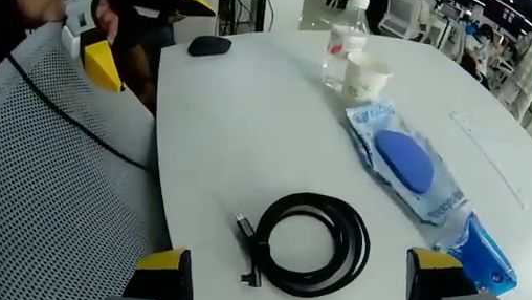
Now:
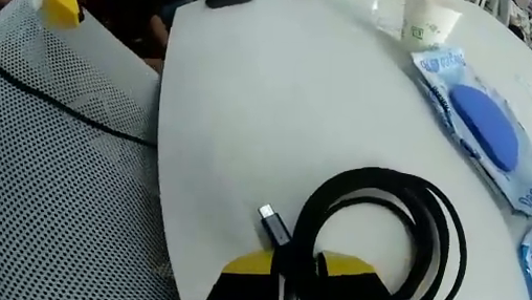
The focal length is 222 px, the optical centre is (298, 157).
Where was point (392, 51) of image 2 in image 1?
[332, 105]
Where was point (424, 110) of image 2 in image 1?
[351, 152]
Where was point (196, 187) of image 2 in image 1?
[189, 202]
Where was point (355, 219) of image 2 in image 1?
[295, 225]
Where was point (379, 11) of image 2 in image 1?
[328, 69]
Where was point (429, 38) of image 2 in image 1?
[363, 95]
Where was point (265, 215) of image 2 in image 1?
[239, 218]
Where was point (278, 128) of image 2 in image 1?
[244, 165]
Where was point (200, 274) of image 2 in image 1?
[194, 258]
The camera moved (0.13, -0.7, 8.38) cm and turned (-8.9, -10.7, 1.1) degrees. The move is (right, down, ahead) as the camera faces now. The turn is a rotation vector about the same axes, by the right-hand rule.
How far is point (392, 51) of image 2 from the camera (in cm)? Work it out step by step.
Same point in image 1: (332, 105)
Lens distortion: too large to triangulate
Depth ≈ 23.8 cm
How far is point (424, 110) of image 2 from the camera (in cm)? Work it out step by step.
Same point in image 1: (351, 152)
Lens distortion: too large to triangulate
Depth ≈ 18.6 cm
